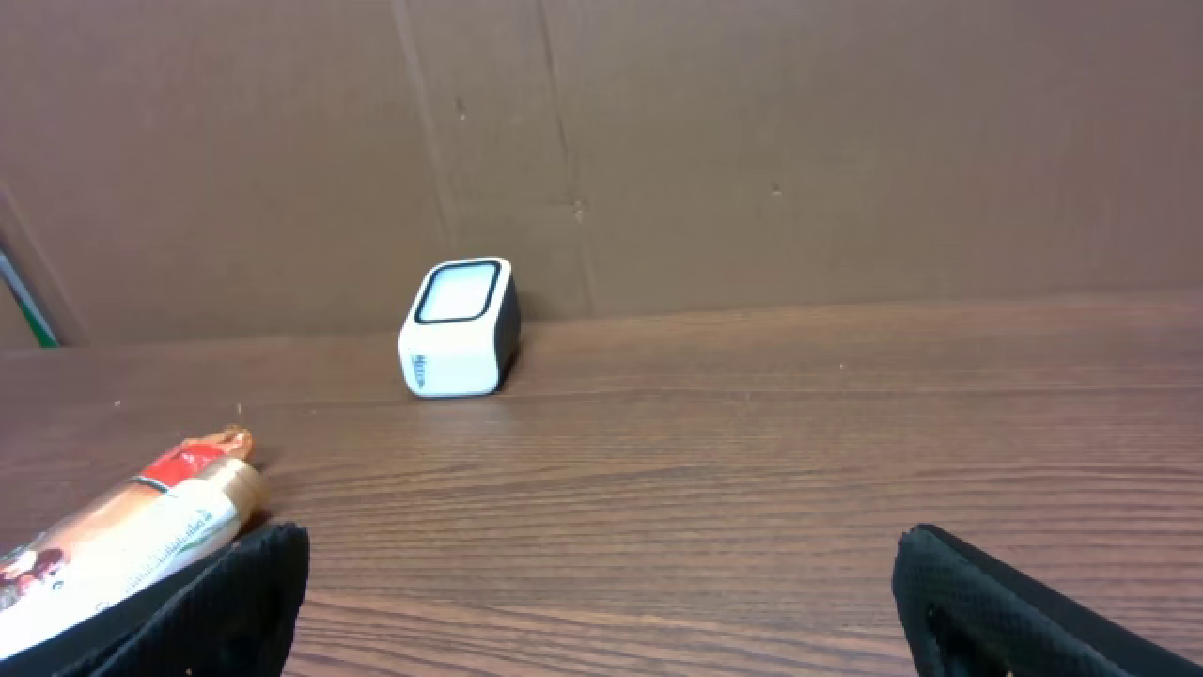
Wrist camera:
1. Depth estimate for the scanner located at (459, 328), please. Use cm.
The camera is 52.8 centimeters from the scanner located at (459, 328).
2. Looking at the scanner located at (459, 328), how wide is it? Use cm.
Around 10.6 centimeters across.
